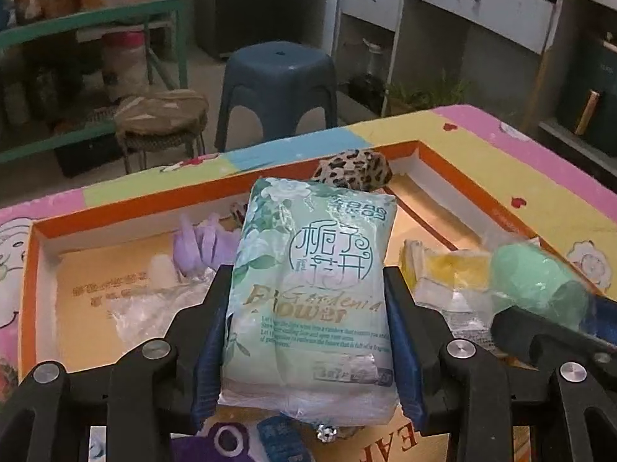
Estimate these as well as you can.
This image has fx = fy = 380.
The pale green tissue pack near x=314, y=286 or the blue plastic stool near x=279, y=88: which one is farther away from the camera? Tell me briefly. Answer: The blue plastic stool, by depth.
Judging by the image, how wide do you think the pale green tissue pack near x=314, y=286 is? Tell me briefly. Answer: Probably around 4 cm.
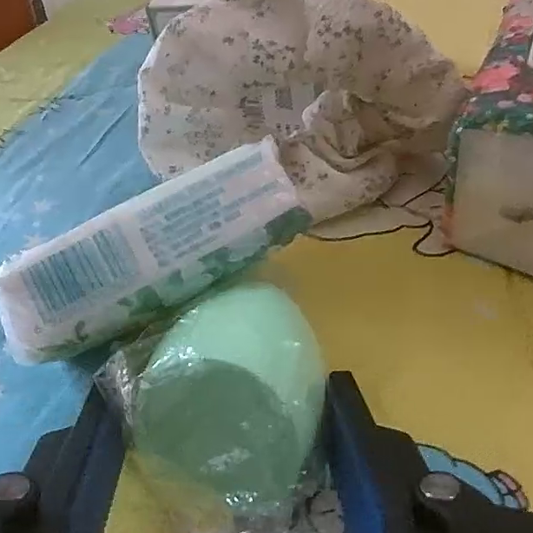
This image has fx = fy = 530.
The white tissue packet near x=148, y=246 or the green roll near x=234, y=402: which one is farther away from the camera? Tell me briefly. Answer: The white tissue packet, by depth.
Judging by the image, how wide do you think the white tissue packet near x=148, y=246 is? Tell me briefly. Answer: Probably around 3 cm.
